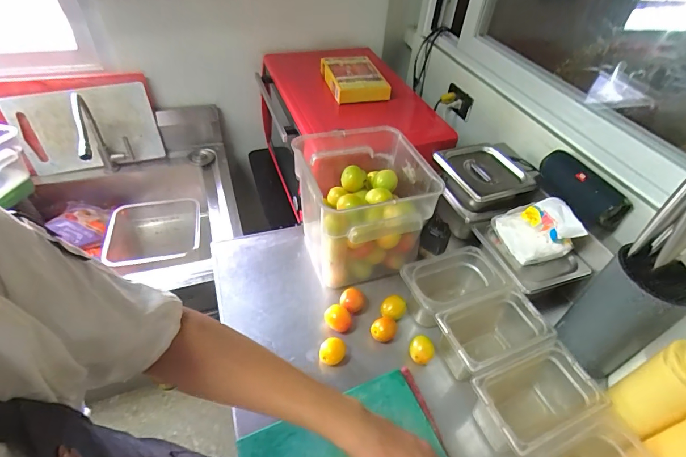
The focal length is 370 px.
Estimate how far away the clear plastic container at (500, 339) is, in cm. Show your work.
Endpoints: (440, 352), (536, 308)
True size ≈ 17.8 cm
Apparent size = √((536 - 440)² + (352 - 308)²) = 106 px
Depth = focal length × true size / apparent size = 370 × 17.8 / 106 = 62.1 cm
